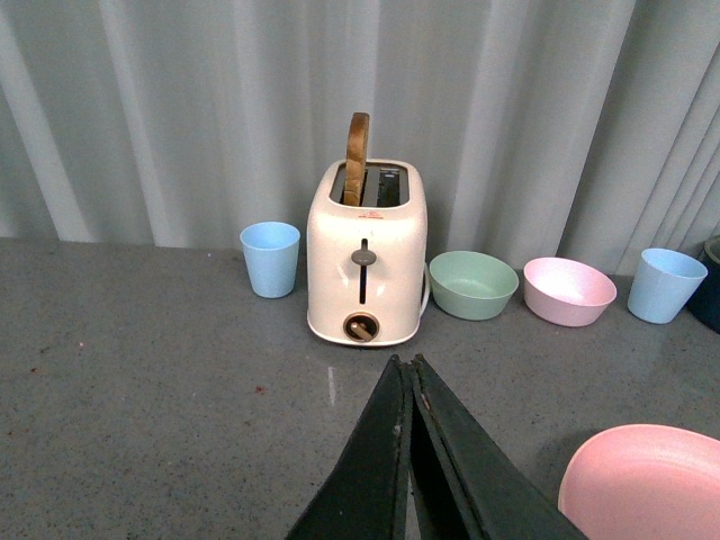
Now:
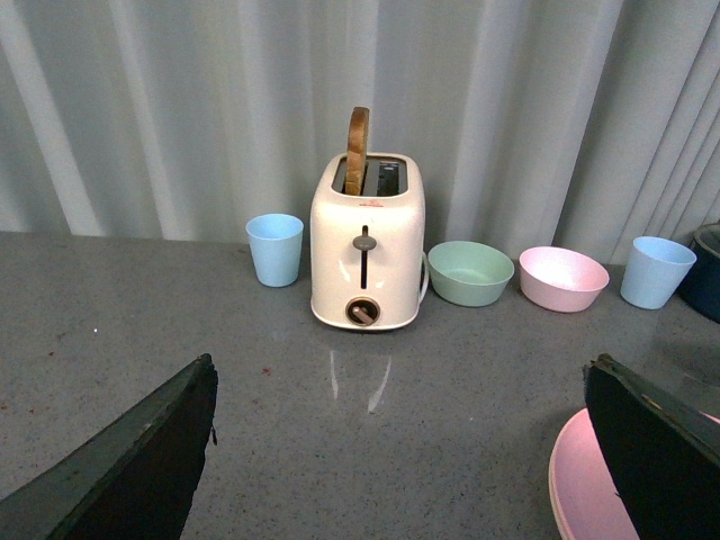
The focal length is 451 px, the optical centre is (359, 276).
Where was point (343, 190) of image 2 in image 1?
[342, 200]
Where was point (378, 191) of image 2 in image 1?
[378, 200]
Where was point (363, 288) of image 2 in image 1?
[362, 303]
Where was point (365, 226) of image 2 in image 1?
[364, 239]
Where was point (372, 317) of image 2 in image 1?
[371, 333]
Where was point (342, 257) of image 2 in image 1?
[340, 271]
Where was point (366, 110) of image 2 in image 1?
[366, 116]
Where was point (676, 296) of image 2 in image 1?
[685, 310]
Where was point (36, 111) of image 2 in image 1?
[21, 113]
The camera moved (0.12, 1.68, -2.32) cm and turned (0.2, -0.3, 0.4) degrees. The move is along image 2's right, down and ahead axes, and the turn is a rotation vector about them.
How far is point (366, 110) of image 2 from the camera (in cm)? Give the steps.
Match in image 1: (366, 116)
Lens distortion: small
With the camera's turn undone = (366, 116) rotated by (-0.2, 0.3, -0.4) degrees = (367, 118)
Disparity in y = 118 − 110 = 8 px, too small to triangulate
Depth ≈ 50.6 cm
